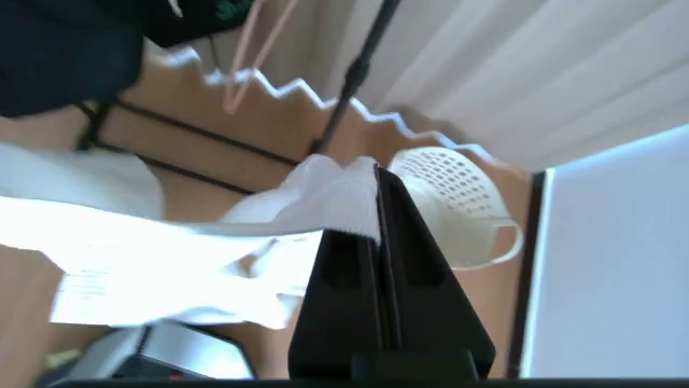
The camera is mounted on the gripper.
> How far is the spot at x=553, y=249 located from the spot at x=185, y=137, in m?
Best guess: 1.48 meters.
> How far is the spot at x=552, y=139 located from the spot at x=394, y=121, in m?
Best guess: 0.61 meters.
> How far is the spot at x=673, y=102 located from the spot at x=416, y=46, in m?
Best guess: 0.72 meters.
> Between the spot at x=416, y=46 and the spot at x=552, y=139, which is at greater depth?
Looks like the spot at x=552, y=139.
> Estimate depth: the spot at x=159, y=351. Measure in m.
About 0.91 meters.
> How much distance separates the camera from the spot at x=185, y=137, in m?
That's 1.30 meters.
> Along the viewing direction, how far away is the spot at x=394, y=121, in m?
It's 1.51 meters away.
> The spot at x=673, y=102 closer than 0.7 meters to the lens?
No
